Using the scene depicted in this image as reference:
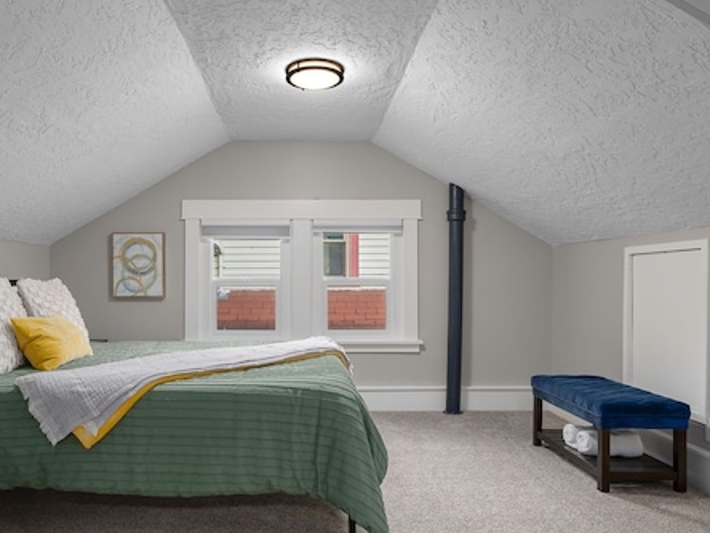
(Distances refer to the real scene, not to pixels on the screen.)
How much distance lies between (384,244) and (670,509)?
2644 millimetres

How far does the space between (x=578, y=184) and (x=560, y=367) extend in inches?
69.0

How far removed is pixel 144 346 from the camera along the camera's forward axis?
133 inches

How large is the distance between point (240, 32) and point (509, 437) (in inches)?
119

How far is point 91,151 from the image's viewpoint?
304cm

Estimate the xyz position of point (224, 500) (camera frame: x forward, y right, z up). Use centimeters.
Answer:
(248, -64, -114)

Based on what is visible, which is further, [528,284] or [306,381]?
[528,284]

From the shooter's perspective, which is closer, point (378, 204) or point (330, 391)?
point (330, 391)

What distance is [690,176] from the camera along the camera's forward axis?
8.52 feet

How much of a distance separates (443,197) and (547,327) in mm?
1366

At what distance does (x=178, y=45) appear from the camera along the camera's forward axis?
2.52m

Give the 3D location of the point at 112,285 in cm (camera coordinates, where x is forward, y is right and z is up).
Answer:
(410, -198, -16)

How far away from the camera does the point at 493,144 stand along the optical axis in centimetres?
333

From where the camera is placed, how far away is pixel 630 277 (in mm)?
3570

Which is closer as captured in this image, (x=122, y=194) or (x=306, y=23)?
(x=306, y=23)

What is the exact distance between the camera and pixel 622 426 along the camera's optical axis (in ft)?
9.11

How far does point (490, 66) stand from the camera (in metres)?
2.57

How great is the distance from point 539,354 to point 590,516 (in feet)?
6.78

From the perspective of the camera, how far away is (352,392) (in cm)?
220

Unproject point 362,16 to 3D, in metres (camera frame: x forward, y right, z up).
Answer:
(2.40, 0.02, 1.11)

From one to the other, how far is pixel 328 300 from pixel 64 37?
291 centimetres
